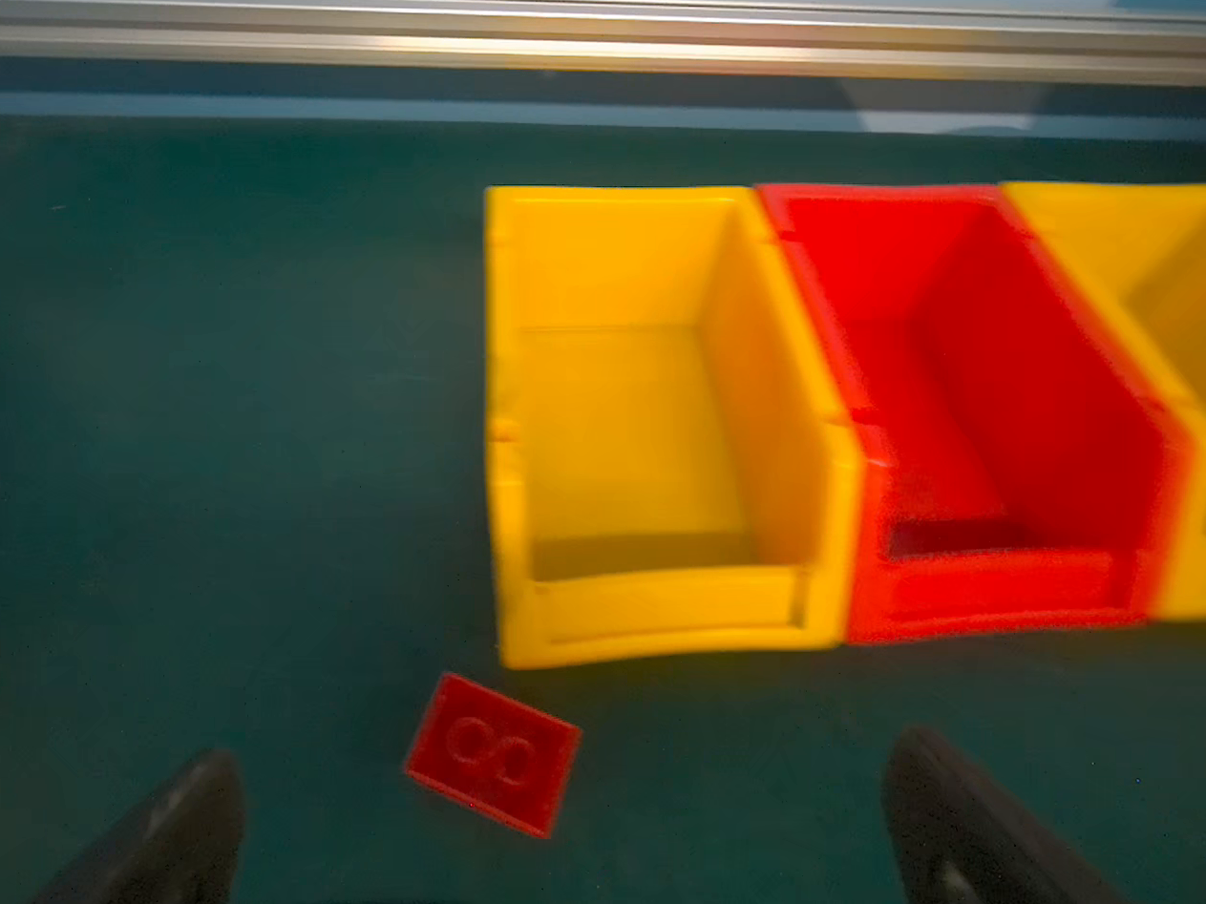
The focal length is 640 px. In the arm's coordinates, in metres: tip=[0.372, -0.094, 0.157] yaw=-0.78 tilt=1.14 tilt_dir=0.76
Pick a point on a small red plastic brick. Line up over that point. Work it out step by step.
Small red plastic brick: at (493, 751)
Spot straight below the gripper: (525, 826)
Error right in the picture ≈ -0.011 m
Error up in the picture ≈ 0.020 m
Picture right, in the arm's axes = (cos(yaw), sin(yaw)) = (cos(-0.78), sin(-0.78)) = (0.711, -0.703)
Picture up, in the arm's axes = (-sin(yaw), cos(yaw)) = (0.703, 0.711)
Move = error right * picture right + error up * picture up = -0.011 * (0.711, -0.703) + 0.020 * (0.703, 0.711) = (0.006, 0.022) m
Target = tip + move = (0.372, -0.094) + (0.006, 0.022) = (0.378, -0.072) m
Length of the move = sqrt(0.006^2 + 0.022^2) = 0.023 m
Already lined up (within 0.02 m)? 0.023 >= 0.02, so no
